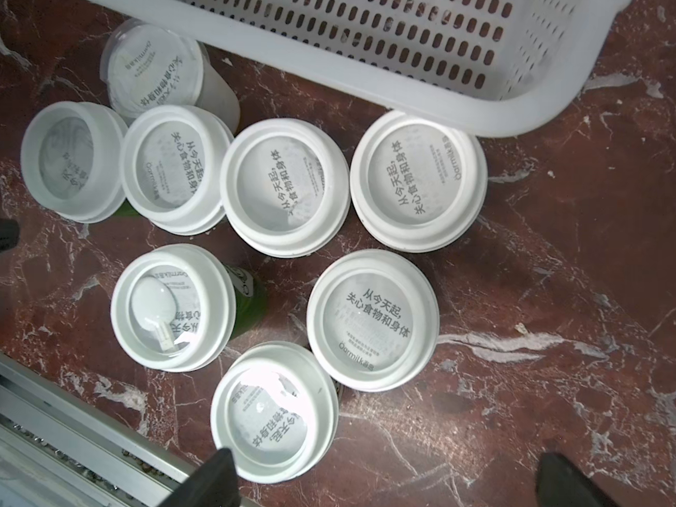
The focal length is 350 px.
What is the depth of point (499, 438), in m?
0.244
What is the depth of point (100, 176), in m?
0.210
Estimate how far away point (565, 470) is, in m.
0.085
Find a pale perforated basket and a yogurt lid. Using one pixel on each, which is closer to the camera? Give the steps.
Pale perforated basket: at (471, 47), depth ≈ 24.3 cm
Yogurt lid: at (419, 164), depth ≈ 18.7 cm
Compare the depths: 18.7 < 24.3
Closer to the camera: yogurt lid
